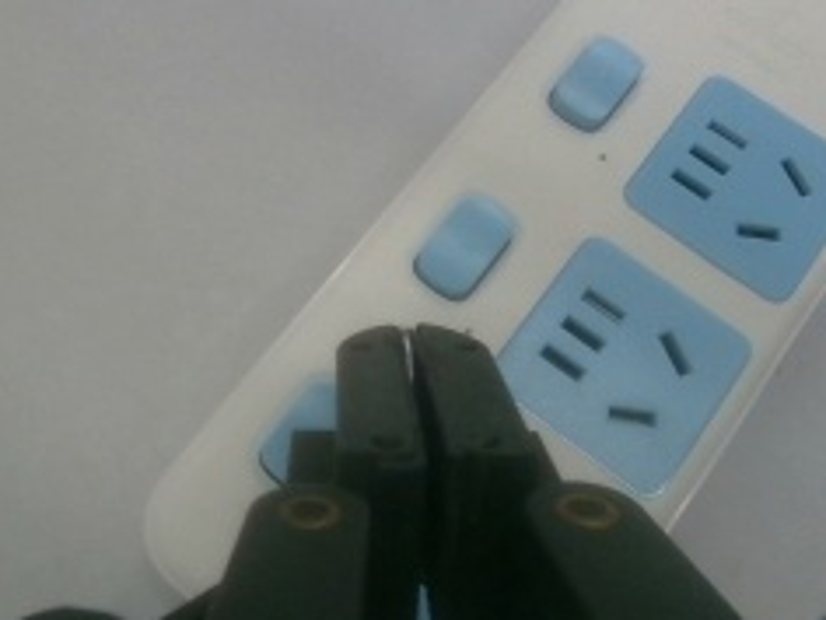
depth to the small blue switch at (589, 92): 0.140 m
width of the small blue switch at (589, 92): 0.011 m
